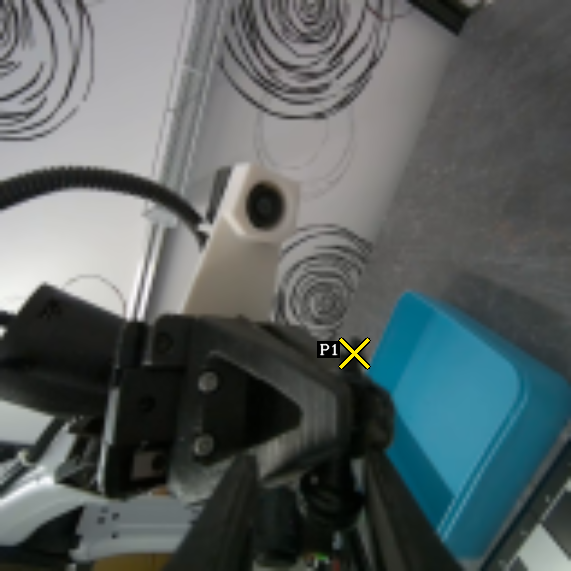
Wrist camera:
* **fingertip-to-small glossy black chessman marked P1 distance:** 3 centimetres
